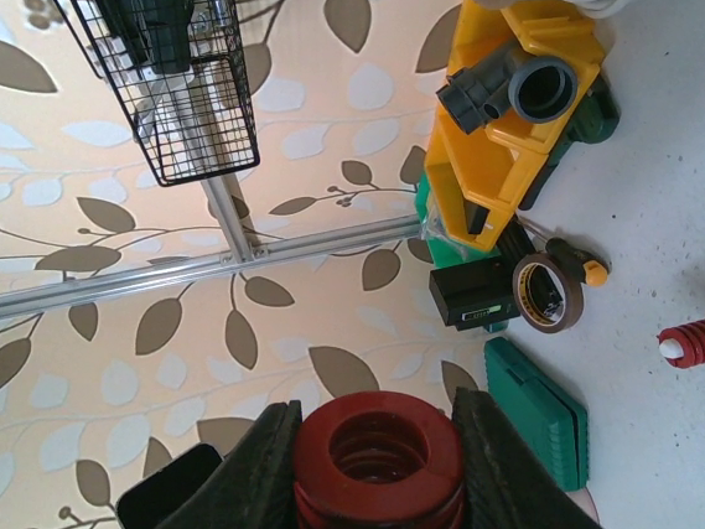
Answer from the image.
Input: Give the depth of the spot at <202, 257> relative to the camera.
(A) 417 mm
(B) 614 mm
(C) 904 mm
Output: (C)
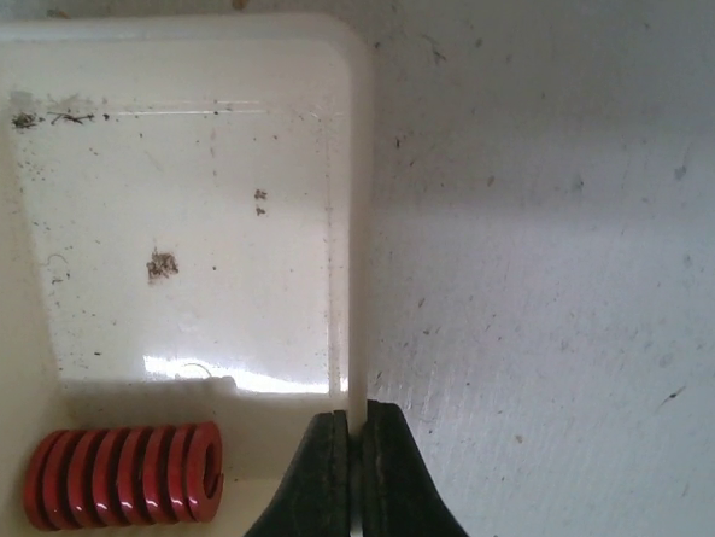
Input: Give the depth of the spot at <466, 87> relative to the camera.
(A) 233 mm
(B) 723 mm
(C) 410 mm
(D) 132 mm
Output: (D)
